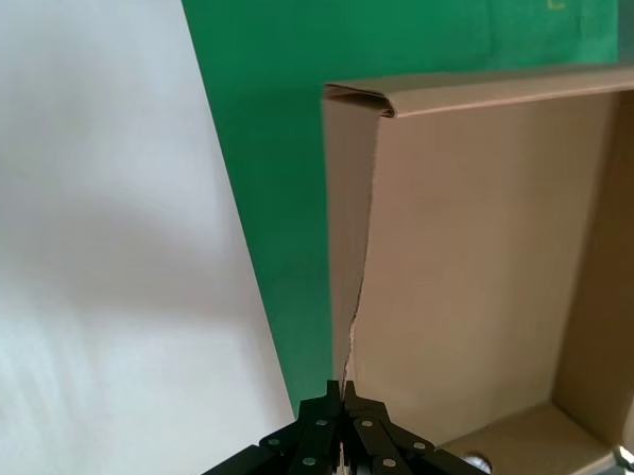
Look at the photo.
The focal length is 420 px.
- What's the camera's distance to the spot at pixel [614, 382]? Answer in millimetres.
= 291
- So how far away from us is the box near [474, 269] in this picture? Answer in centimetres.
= 25.6
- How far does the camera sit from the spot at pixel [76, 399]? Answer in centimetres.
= 24.6
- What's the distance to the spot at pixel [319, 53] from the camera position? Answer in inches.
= 11.0
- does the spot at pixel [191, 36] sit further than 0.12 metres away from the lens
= Yep
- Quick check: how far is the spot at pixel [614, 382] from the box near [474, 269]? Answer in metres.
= 0.145
